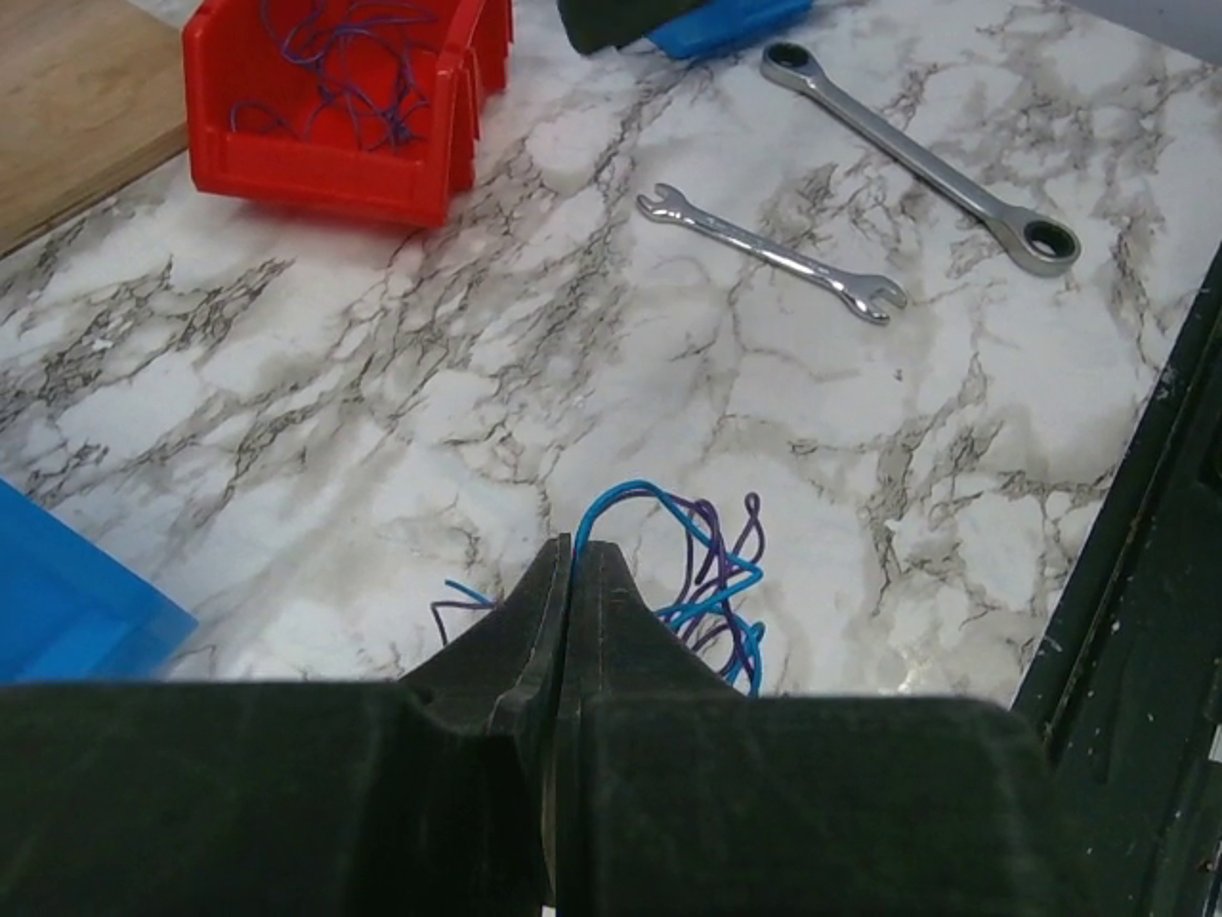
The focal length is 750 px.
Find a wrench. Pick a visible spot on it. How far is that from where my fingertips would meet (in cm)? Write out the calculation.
Where the fingertips would meet: pixel (583, 562), depth ≈ 14.9 cm
Wrench: pixel (1041, 247), depth ≈ 40.6 cm
Forward = object depth - fingertip depth = 40.6 - 14.9 = 25.7 cm
Right of the fingertips ≈ 23.9 cm
Down from the fingertips ≈ -13.9 cm
Straight-line distance = sqrt(forward^2 + right^2 + down^2) = sqrt(25.7^2 + 23.9^2 + (-13.9)^2) = 37.7 cm
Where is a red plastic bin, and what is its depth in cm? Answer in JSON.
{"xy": [235, 65], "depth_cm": 35.0}
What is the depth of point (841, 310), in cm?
37.9
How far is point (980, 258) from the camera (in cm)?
40.8
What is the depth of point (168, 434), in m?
0.312
